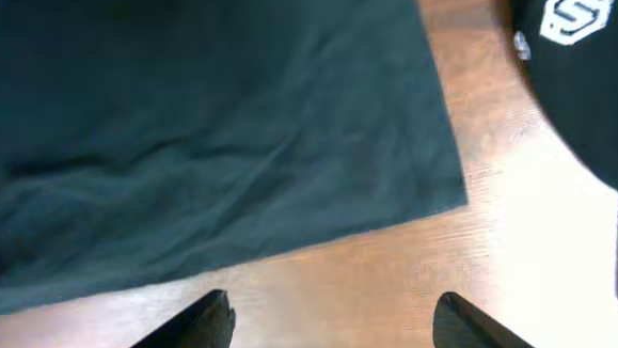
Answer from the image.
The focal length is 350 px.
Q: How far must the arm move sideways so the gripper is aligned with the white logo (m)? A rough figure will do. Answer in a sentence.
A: It's 0.10 m to the right.
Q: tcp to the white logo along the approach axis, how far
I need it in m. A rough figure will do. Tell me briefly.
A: 0.08 m ahead.
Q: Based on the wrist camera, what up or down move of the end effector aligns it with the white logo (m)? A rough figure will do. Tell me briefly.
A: Just 0.08 m up.
